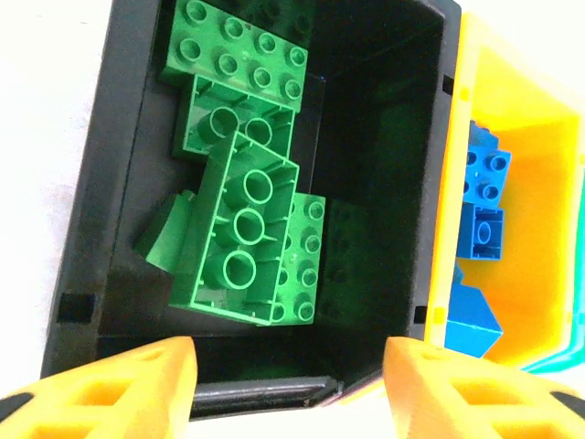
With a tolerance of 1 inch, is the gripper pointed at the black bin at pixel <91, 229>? Nope.
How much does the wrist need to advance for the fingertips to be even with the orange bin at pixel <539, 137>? I'd say 14.6 centimeters.
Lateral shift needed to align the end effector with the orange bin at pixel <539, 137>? Roughly 15.2 centimeters to the right.
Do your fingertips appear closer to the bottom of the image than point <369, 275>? Yep.
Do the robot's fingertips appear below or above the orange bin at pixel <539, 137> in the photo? The robot's fingertips appear below the orange bin at pixel <539, 137> in the photo.
